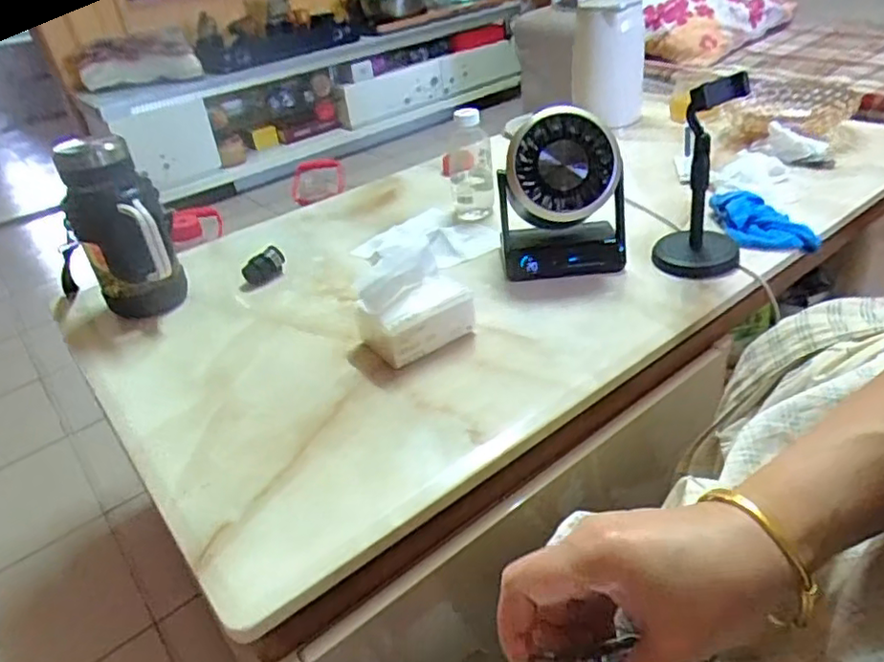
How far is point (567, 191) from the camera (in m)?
0.794
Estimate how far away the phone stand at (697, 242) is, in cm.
80.9
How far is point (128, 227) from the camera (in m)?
0.777
